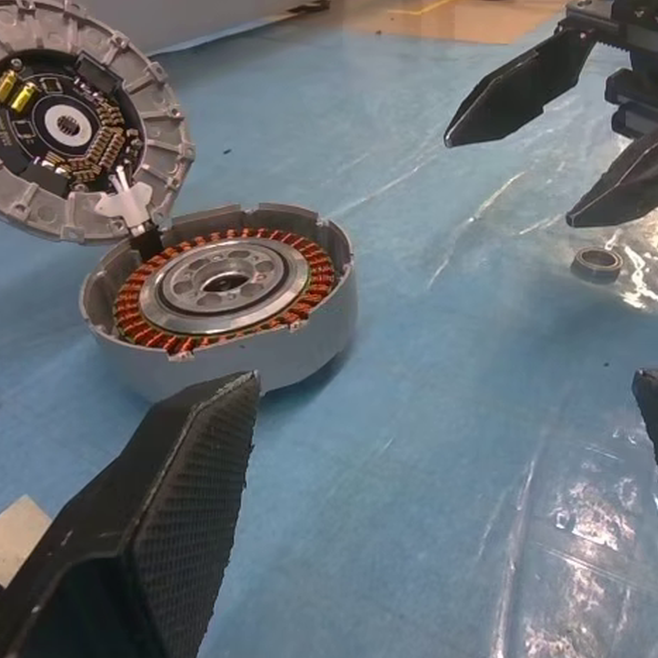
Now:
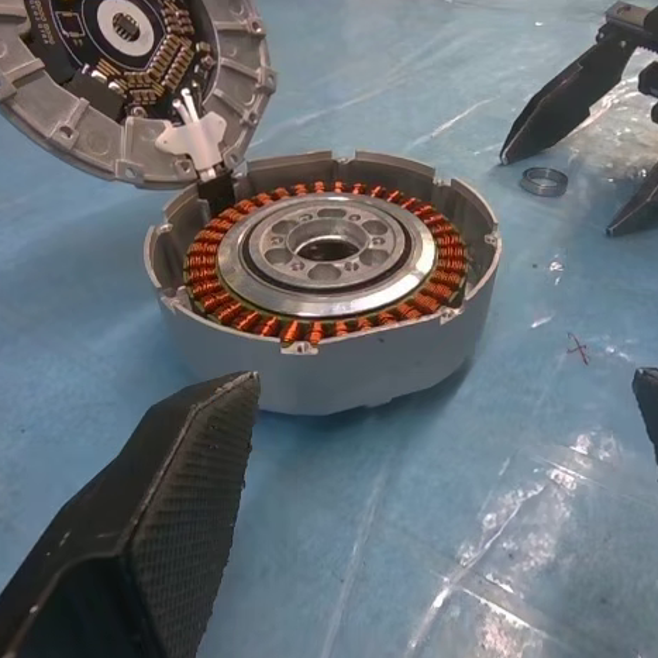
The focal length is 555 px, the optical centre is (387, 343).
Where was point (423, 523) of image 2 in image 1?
[286, 484]
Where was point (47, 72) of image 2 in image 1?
[5, 166]
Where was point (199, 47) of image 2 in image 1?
[129, 133]
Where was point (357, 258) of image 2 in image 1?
[239, 289]
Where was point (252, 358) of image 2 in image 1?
[153, 368]
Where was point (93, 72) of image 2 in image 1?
[43, 162]
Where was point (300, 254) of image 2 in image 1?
[206, 287]
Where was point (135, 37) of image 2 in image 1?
[76, 132]
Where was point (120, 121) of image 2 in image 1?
[65, 196]
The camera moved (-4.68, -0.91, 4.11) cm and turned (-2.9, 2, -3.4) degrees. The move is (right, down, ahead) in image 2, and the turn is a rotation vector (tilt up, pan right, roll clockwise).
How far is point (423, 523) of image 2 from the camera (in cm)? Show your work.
In image 1: (286, 484)
Lens distortion: small
Corrected for the turn = (286, 484) rotated by (2.9, -2, 3.4) degrees = (260, 449)
Parallax in x = 260 - 423 = -163 px
Pixels from centre = 260 - 387 = -127 px
Depth = (focal length × move right - pixels from centre × move ahead) / parallax = (555 × (-4.68) - (-127) × 4.11) / (-163) = (-2597.4 - (-521.97)) / (-163) = -2075.43 / (-163) = 12.7 cm
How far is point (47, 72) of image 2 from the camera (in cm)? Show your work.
In image 1: (5, 166)
Lens distortion: too large to triangulate
Depth by eye ≈ 13.9 cm
